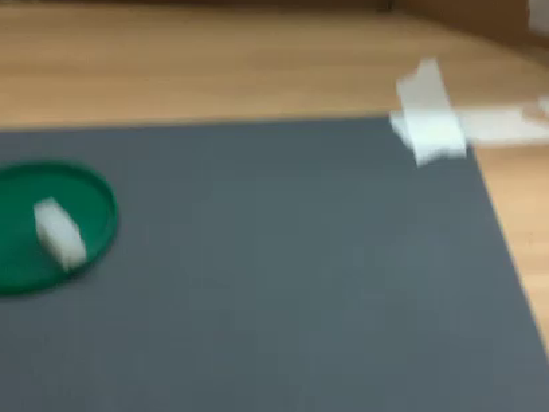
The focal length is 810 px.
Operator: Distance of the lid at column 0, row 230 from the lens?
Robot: 16.2 inches
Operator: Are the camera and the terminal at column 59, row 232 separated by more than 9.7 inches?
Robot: Yes
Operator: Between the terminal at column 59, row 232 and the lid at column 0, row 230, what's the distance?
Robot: 1.7 inches
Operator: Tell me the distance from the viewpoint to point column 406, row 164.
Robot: 17.8 inches
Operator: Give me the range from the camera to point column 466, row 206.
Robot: 16.8 inches
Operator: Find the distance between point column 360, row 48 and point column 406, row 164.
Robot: 4.6 inches
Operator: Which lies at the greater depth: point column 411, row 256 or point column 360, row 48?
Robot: Point column 360, row 48
